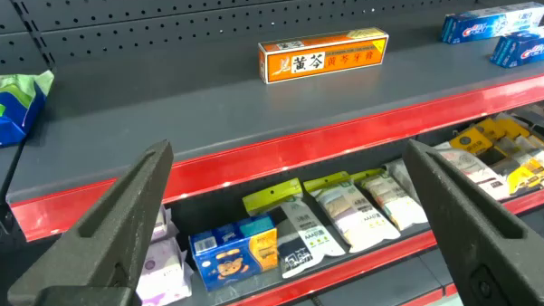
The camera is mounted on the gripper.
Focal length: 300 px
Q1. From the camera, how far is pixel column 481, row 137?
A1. Around 0.895 m

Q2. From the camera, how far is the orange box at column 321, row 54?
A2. Around 0.421 m

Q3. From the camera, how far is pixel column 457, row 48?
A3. Around 0.507 m

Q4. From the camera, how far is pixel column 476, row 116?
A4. Around 0.422 m

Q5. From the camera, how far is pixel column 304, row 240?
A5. Around 0.655 m

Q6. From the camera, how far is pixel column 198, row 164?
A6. Around 0.315 m

